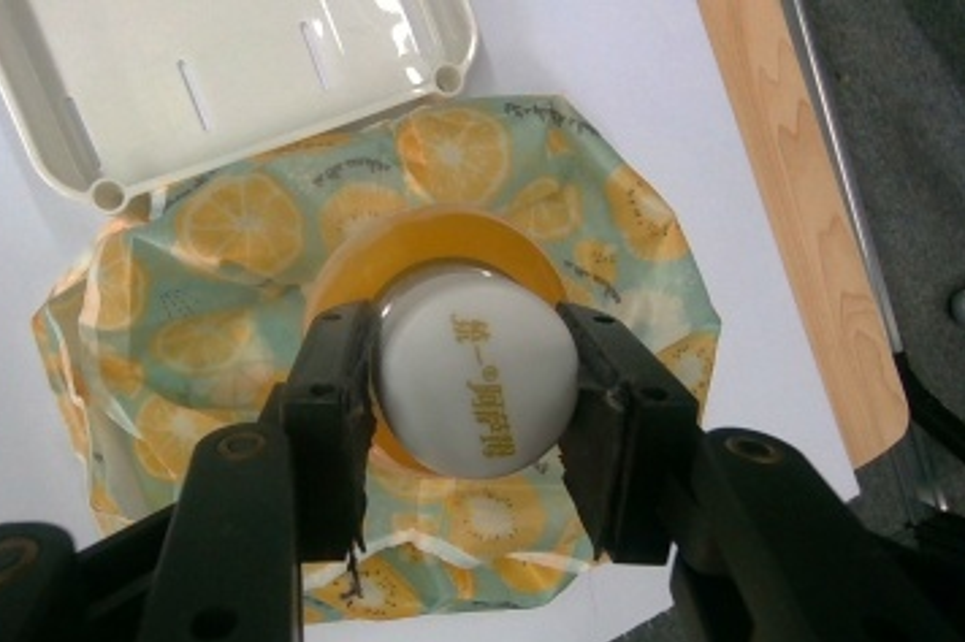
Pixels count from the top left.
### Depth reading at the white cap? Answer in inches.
3.5 inches

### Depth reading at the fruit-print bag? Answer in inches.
10.3 inches

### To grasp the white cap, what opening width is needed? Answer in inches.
1.2 inches

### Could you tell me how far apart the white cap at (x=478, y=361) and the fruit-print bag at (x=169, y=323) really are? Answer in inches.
8.2 inches

